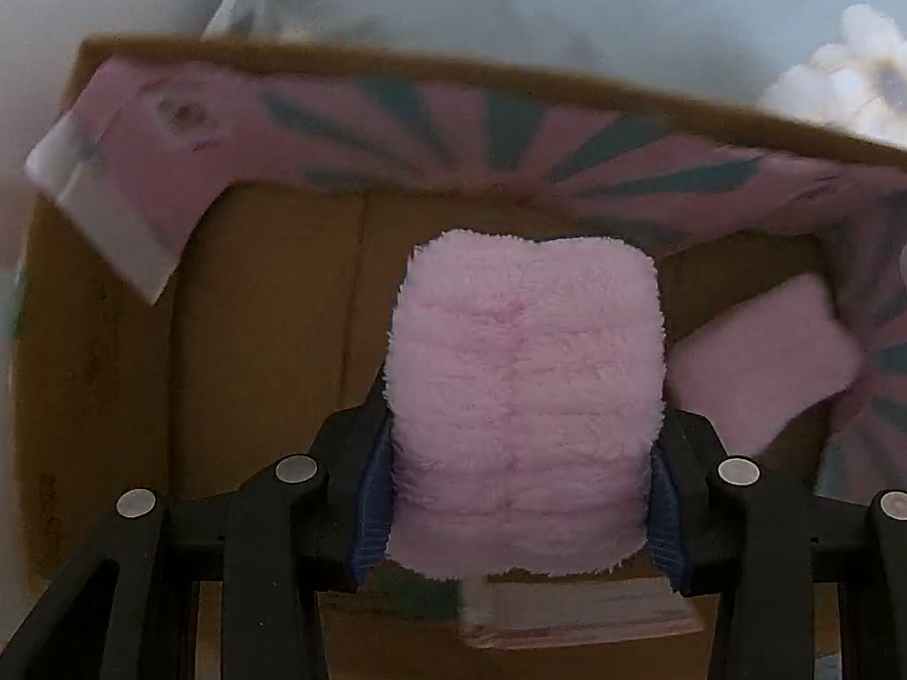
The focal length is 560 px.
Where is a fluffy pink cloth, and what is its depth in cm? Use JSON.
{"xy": [526, 355], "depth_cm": 9.7}
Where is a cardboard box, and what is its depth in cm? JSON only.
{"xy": [179, 396], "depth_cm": 20.7}
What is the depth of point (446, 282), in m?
0.103
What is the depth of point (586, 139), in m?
0.180
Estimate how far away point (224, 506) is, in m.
0.076
